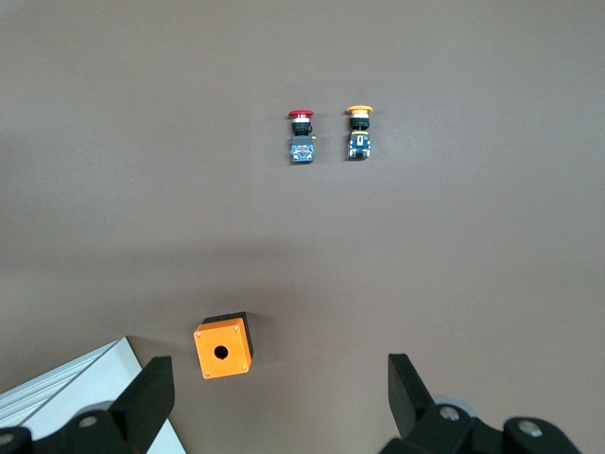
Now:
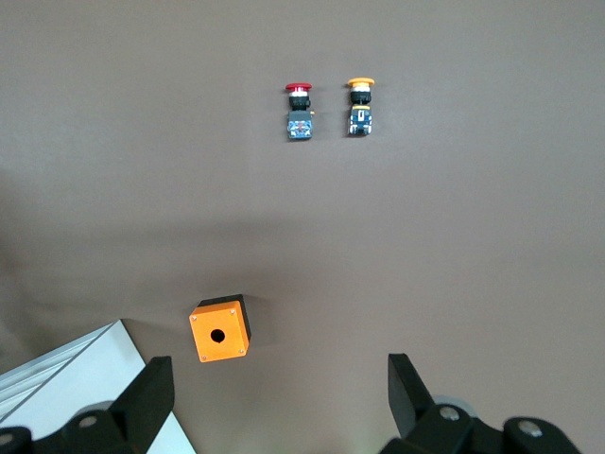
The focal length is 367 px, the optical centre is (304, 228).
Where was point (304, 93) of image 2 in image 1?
[306, 119]
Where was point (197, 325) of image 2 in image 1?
[201, 342]
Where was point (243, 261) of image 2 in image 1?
[246, 279]
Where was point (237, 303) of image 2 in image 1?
[241, 320]
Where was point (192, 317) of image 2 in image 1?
[196, 333]
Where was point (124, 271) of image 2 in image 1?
[130, 289]
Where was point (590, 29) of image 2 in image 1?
[573, 62]
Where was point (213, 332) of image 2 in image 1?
[216, 349]
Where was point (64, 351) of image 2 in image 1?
[70, 367]
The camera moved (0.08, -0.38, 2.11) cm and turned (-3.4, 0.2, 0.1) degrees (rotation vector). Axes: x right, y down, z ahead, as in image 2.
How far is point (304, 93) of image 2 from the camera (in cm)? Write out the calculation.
Match in image 1: (306, 119)
Lens distortion: small
With the camera's turn undone = (306, 119) rotated by (3.4, -0.2, -0.1) degrees = (305, 95)
Shift in y = 95 − 93 = 2 px, too small to triangulate
Depth by eye ≈ 52.1 cm
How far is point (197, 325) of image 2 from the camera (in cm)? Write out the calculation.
Match in image 1: (201, 342)
Lens distortion: small
With the camera's turn undone = (201, 342) rotated by (3.4, -0.2, -0.1) degrees = (201, 319)
Shift in y = 319 − 325 = -6 px, too small to triangulate
Depth by eye ≈ 54.8 cm
